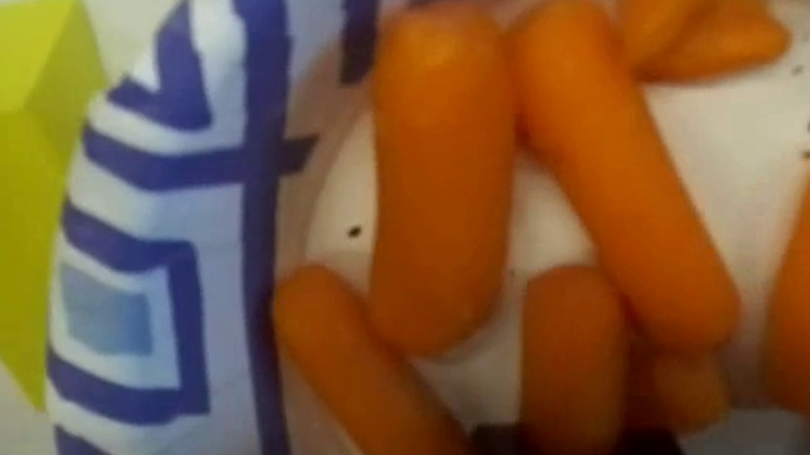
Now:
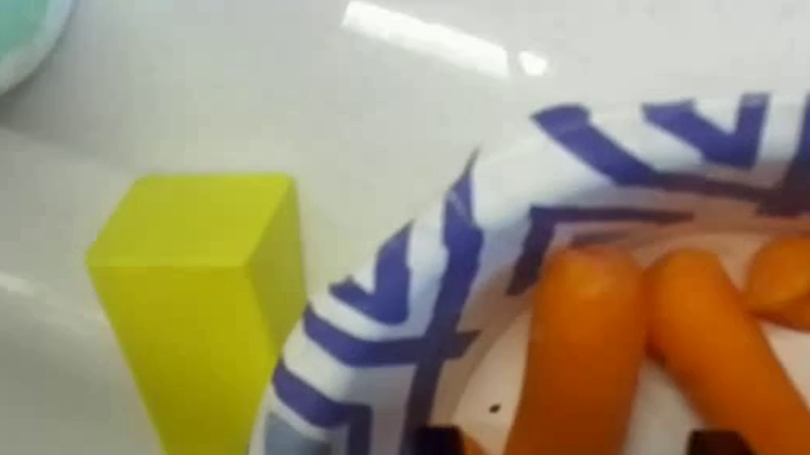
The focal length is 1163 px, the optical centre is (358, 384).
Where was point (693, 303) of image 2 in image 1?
[568, 71]
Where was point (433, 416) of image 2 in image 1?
[280, 251]
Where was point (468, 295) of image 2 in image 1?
[288, 86]
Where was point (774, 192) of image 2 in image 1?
out of view
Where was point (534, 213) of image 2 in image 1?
out of view
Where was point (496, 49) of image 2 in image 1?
out of view
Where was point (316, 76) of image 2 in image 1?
out of view
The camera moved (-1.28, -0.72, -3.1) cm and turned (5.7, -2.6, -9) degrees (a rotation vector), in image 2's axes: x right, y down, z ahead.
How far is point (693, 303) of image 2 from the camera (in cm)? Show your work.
Match in image 1: (568, 71)
Lens distortion: small
Corrected for the turn = (568, 71) rotated by (-5.7, 2.6, 9) degrees = (655, 229)
Disparity in y = 229 - 303 = -74 px
Pixels from centre = 229 - 384 = -155 px
Depth = (focal length × move down - pixels from centre × move ahead) / disparity = (1163 × (-0.72) - (-155) × (-3.1)) / (-74) = (-837.36 - 480.5) / (-74) = -1317.86 / (-74) = 17.8 cm
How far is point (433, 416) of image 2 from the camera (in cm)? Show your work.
Match in image 1: (280, 251)
Lens distortion: small
Corrected for the turn = (280, 251) rotated by (-5.7, 2.6, 9) degrees = (346, 361)
Disparity in x = 346 - 433 = -87 px
Pixels from centre = 346 - 358 = -12 px
Depth = (focal length × move right - pixels from centre × move ahead) / disparity = (1163 × (-1.28) - (-12) × (-3.1)) / (-87) = (-1488.64 - 37.2) / (-87) = -1525.84 / (-87) = 17.5 cm
